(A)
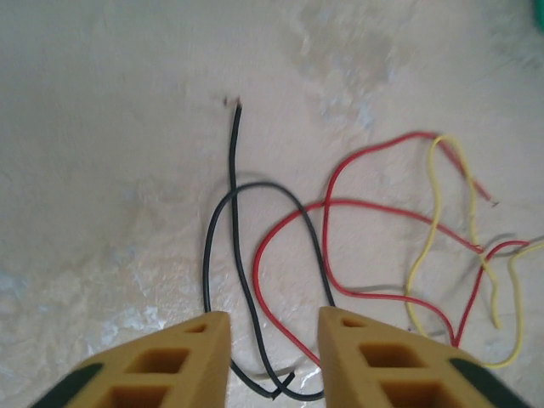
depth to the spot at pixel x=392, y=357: 7 cm
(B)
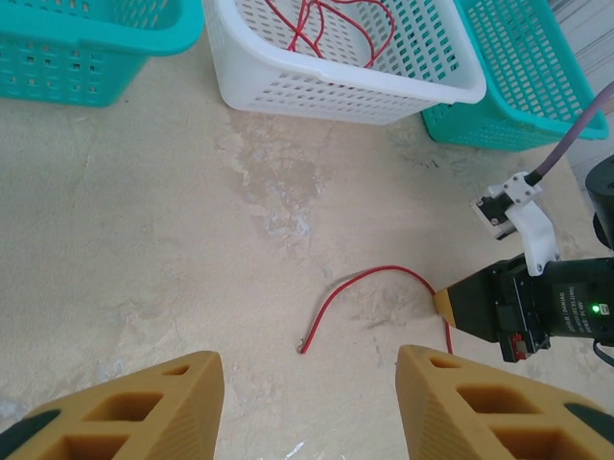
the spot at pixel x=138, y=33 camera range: 18 cm
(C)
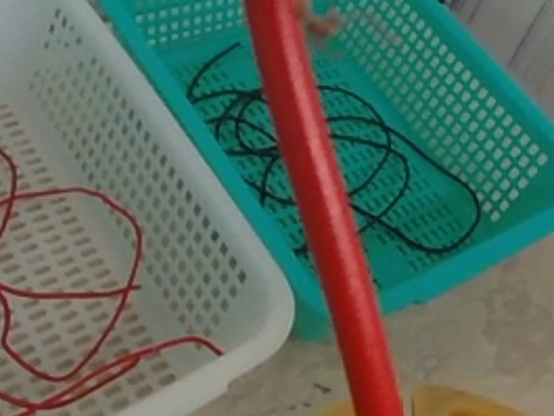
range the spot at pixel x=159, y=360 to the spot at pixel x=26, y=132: 20 cm
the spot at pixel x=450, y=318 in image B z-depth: 34 cm
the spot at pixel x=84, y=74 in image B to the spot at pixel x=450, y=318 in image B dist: 33 cm
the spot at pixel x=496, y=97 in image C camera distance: 63 cm
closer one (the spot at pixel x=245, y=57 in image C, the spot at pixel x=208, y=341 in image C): the spot at pixel x=208, y=341 in image C
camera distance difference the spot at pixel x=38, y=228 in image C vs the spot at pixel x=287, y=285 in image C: 10 cm
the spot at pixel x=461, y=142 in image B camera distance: 46 cm
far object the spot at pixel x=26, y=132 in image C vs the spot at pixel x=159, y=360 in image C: the spot at pixel x=26, y=132 in image C
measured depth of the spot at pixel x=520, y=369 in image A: 27 cm
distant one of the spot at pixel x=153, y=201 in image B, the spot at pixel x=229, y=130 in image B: the spot at pixel x=229, y=130 in image B
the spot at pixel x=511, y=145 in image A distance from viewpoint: 29 cm
